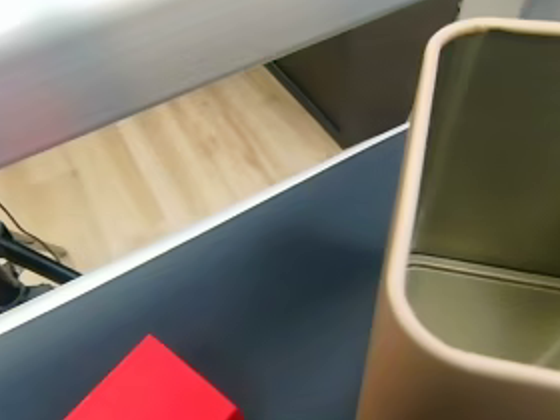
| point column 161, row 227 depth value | 0.93 m. |
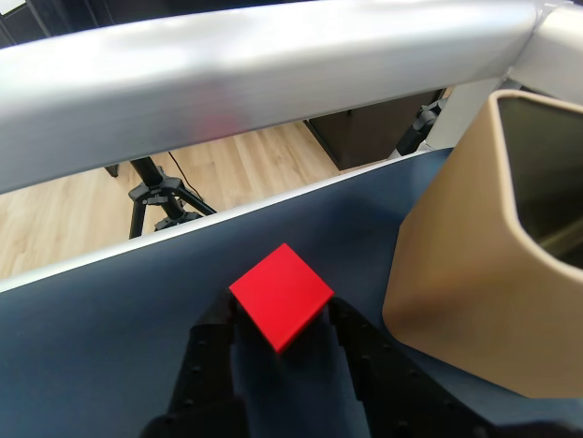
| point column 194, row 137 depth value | 0.09 m. |
